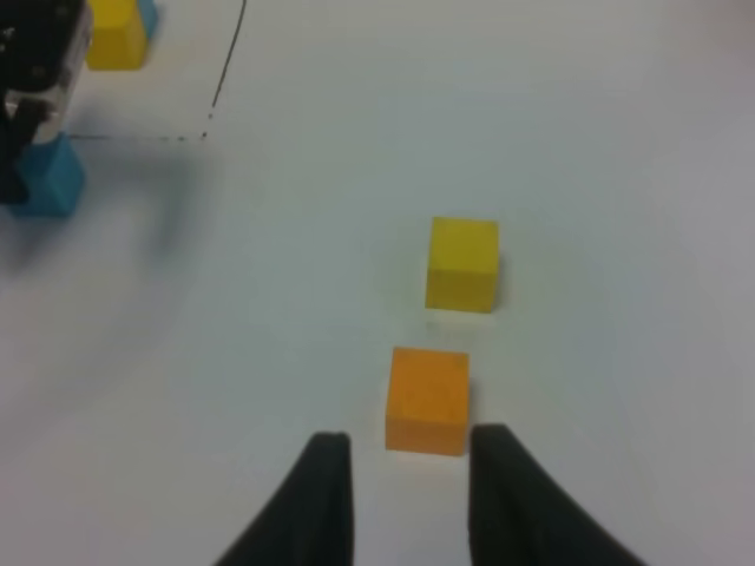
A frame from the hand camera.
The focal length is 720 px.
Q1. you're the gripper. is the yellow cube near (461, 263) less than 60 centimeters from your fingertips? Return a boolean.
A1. True

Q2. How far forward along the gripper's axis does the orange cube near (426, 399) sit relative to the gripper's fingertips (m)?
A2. 0.212 meters.

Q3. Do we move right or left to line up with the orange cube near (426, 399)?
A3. Right.

